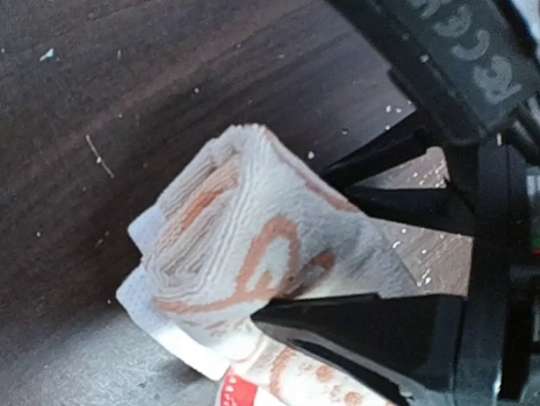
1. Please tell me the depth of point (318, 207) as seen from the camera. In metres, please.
About 0.116 metres.
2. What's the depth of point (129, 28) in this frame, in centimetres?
About 13.5 centimetres.
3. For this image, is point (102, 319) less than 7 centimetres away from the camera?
No.
